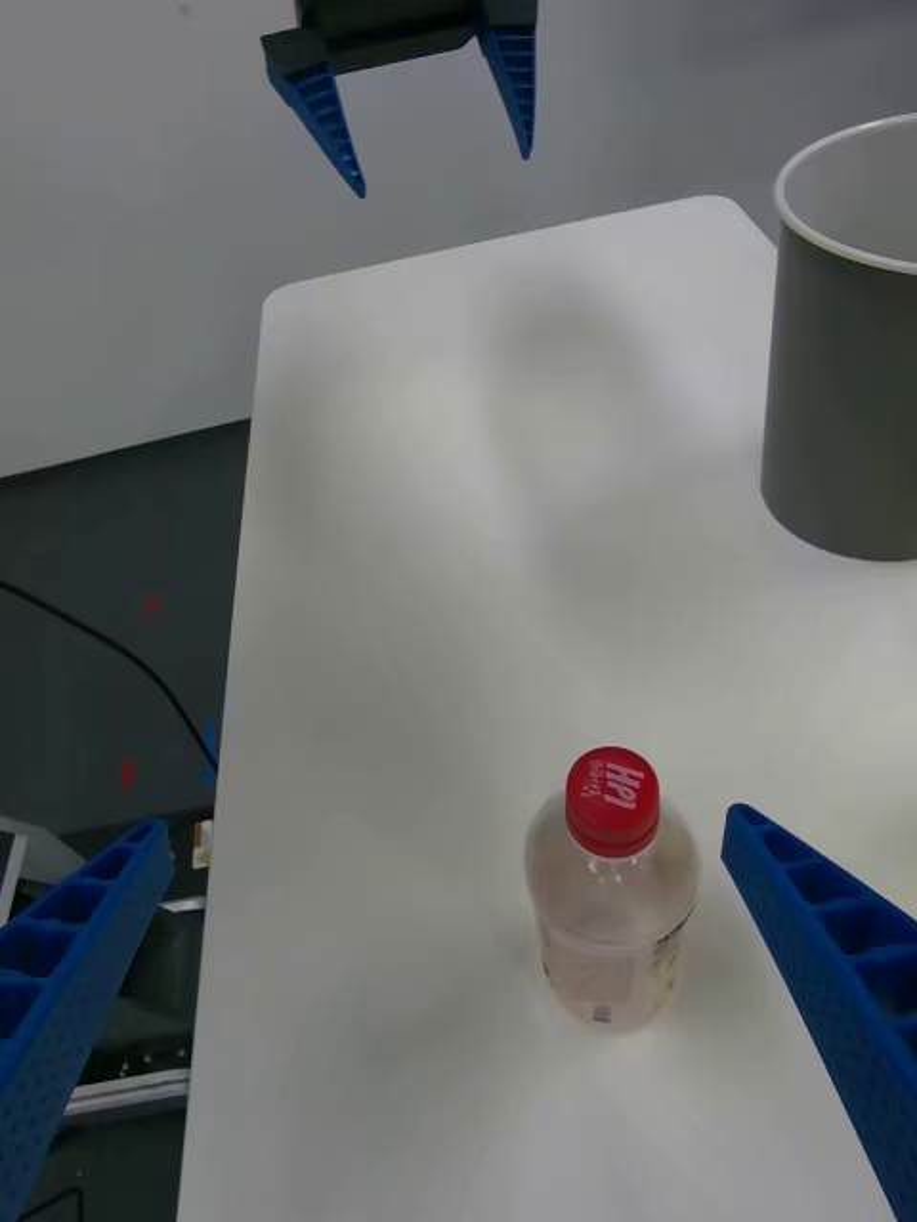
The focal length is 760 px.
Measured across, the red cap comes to 2.9 cm.
